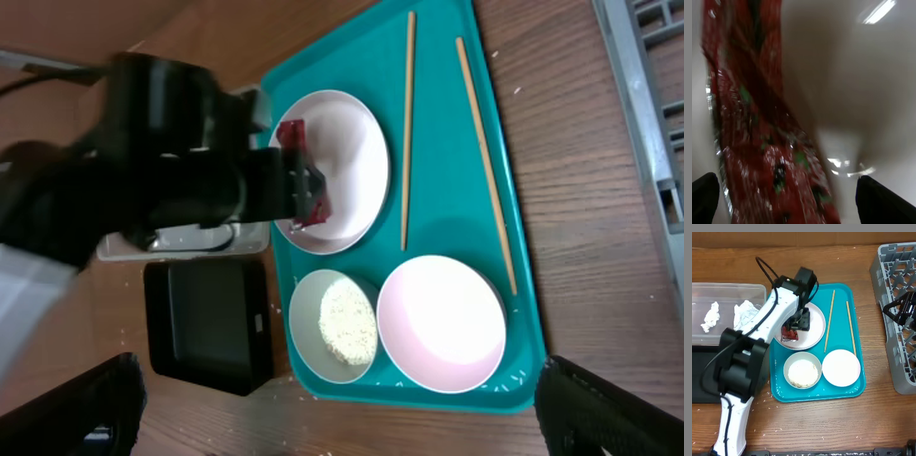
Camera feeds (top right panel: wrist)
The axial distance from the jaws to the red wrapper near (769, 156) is 0.5 in.
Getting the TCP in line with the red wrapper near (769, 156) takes 0.3 in left and 0.3 in up.
